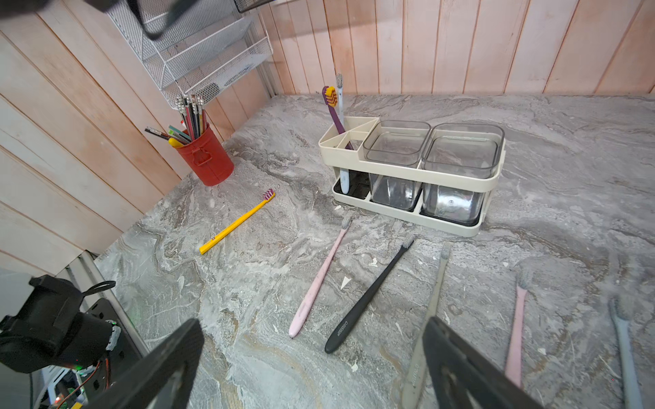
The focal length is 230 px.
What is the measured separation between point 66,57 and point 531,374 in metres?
0.88

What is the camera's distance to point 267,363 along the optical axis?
291mm

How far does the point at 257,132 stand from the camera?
0.73 m

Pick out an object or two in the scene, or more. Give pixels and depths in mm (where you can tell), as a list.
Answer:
- pink toothbrush [319, 279]: 337 mm
- black toothbrush [372, 294]: 301 mm
- purple toothbrush [334, 113]: 340 mm
- pale toothbrush [339, 82]

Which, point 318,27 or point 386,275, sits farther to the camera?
point 318,27

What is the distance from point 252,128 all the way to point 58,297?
589 mm

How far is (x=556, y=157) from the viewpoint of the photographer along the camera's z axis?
352 millimetres

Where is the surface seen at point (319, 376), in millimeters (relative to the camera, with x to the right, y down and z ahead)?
(6, 190, 266)

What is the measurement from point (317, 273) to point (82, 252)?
2.043ft

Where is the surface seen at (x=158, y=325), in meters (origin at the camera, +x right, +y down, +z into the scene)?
(-0.256, 0.190, 0.377)

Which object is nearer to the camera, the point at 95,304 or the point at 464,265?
the point at 464,265

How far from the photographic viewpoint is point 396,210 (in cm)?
36.3

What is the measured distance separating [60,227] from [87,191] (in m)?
0.09

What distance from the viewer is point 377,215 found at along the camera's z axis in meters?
0.39

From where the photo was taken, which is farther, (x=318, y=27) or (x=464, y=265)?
(x=318, y=27)

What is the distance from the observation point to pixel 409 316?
0.909 feet

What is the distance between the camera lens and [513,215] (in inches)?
12.44

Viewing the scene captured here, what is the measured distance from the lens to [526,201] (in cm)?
32.3
